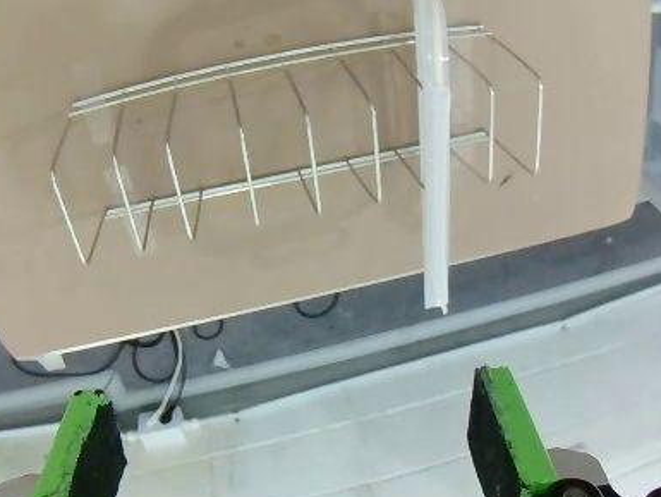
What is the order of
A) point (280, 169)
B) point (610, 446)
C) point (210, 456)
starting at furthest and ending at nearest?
point (210, 456) → point (610, 446) → point (280, 169)

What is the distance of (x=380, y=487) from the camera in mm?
1540

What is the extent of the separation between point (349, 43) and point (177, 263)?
0.714 ft

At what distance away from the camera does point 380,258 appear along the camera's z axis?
51.6 centimetres

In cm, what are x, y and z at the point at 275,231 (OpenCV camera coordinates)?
(-4.3, -1.4, 48.8)

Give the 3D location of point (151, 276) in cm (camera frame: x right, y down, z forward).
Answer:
(-14.5, 2.2, 49.2)

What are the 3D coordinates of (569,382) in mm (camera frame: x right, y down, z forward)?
(693, 385, 1693)

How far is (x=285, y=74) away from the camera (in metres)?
0.423

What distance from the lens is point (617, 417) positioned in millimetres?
1571

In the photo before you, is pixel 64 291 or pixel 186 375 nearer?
pixel 64 291

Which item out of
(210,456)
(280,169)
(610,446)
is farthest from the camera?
(210,456)

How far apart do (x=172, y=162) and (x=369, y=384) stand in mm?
1460

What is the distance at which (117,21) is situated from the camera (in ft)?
1.260

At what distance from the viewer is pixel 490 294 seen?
70.07 inches

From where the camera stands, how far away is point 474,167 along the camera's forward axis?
1.575 ft

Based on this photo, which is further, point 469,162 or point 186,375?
point 186,375

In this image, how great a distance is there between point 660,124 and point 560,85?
1.190m

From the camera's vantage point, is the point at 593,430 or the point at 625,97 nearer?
the point at 625,97

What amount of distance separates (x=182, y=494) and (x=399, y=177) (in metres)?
1.427

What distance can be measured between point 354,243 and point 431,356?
140.7 centimetres

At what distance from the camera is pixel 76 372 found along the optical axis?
5.397ft

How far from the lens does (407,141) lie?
0.465m

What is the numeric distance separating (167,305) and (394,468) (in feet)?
4.044
